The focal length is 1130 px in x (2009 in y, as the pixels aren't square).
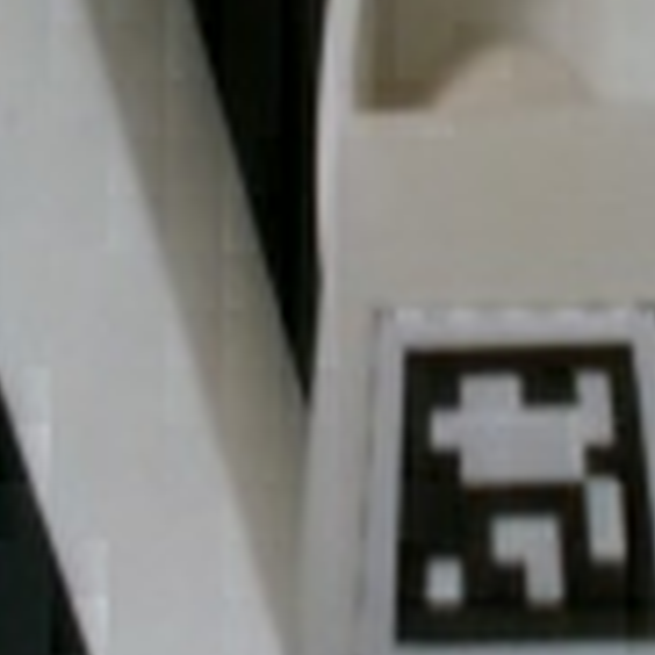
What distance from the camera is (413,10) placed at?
0.441ft

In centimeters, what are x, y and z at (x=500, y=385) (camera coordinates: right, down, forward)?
(1.3, 0.2, 8.6)

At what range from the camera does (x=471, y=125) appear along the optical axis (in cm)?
10.0

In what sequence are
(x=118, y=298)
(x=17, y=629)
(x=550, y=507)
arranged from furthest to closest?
(x=17, y=629), (x=118, y=298), (x=550, y=507)

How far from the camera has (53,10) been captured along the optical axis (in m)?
0.12

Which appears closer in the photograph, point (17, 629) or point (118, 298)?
point (118, 298)

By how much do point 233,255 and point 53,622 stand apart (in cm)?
4.7

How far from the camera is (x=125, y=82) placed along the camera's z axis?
0.12 meters

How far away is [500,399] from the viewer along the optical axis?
0.09 metres

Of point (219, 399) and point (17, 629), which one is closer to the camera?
point (219, 399)

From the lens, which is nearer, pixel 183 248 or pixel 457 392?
pixel 457 392

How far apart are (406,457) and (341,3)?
0.05 meters

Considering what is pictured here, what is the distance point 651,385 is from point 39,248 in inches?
2.68

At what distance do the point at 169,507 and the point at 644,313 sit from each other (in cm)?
6.0

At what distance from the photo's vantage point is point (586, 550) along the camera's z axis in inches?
3.06

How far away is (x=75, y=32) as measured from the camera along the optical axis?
0.12 metres

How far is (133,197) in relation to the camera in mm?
122

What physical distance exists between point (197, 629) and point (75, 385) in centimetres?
2.0

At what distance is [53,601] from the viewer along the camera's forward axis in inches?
6.60

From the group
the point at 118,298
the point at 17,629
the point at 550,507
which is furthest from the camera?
the point at 17,629

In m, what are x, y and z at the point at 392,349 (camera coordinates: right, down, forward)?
(0.005, 0.001, 0.088)

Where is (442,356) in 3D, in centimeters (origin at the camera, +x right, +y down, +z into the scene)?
(0.9, 0.1, 8.8)

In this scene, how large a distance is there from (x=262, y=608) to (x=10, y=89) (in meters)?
0.04
